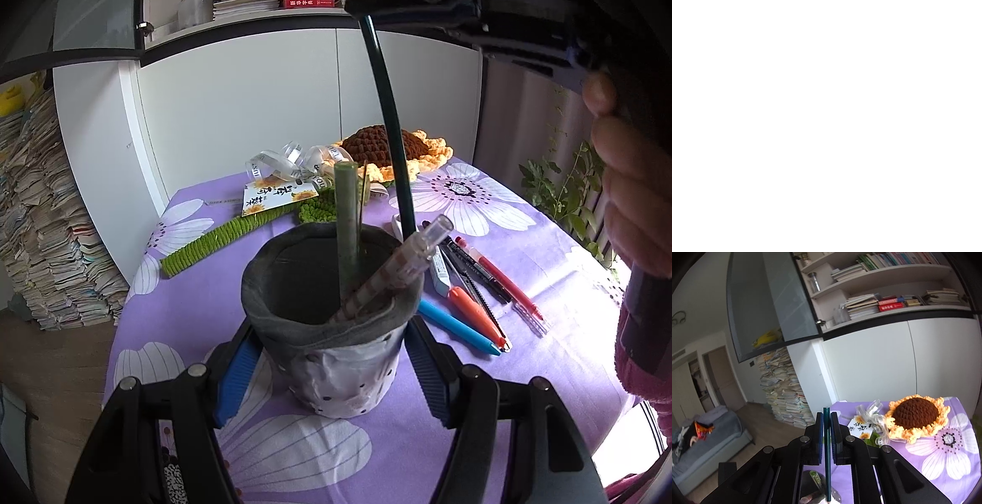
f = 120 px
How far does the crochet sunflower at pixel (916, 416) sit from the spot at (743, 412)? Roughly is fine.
331 cm.
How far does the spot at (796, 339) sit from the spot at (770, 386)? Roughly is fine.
99 cm.
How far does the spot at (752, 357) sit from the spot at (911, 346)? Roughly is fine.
71 cm.
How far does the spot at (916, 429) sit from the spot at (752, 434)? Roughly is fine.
191 cm.
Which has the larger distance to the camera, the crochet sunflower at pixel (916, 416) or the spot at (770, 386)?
The spot at (770, 386).
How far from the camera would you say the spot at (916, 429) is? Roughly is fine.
20 cm.
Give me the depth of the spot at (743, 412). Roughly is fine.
246 cm.
